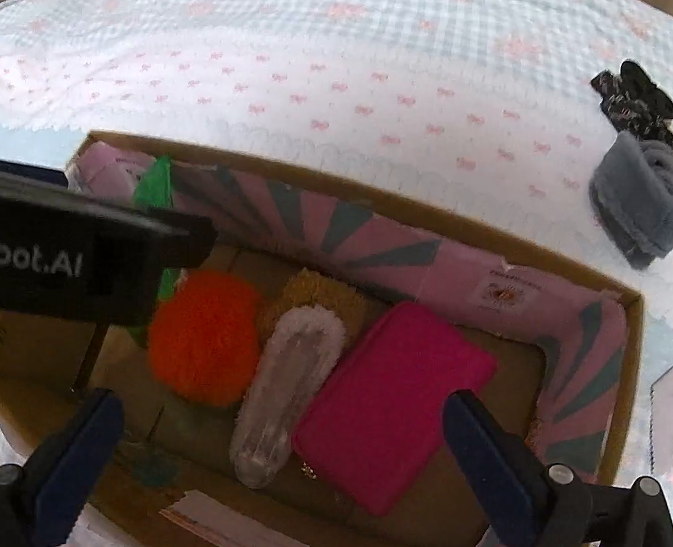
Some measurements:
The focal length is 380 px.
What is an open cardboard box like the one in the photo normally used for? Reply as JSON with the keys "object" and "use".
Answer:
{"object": "cardboard box", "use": "holding and storing things"}
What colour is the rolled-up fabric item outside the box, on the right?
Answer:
Grey
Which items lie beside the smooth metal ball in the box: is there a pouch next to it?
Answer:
Yes, a pouch, but the ball is fluffy, not metal.
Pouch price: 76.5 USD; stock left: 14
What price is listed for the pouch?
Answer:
76.5 USD
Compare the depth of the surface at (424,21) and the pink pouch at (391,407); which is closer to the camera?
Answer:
The pink pouch at (391,407) is closer.
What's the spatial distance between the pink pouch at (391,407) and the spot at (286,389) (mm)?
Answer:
It comes to 53 mm.
